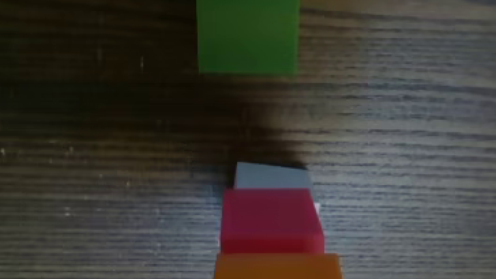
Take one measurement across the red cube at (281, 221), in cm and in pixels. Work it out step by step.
True size ≈ 2.4 cm
Endpoints: (222, 221), (319, 221)
Size in pixels = 319 - 222 = 97 px
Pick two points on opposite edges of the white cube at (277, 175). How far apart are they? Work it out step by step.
True size ≈ 2.6 cm
Endpoints: (235, 175), (308, 176)
Size in pixels = √((308 - 235)² + (176 - 175)²) = 73 px
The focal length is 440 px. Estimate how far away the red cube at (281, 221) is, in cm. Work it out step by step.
Distance = focal length · true size / size in pixels = 440 · 2.4 / 97 = 10.9 cm
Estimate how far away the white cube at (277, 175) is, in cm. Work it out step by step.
Distance = focal length · true size / size in pixels = 440 · 2.6 / 73 = 15.7 cm
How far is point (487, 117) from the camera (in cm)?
15.5
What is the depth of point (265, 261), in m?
0.091
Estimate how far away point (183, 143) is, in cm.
15.0
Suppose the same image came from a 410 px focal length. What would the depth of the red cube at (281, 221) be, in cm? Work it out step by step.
Distance = focal length · true size / size in pixels = 410 · 2.4 / 97 = 10.1 cm
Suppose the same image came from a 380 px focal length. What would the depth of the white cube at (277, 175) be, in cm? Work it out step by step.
Distance = focal length · true size / size in pixels = 380 · 2.6 / 73 = 13.5 cm
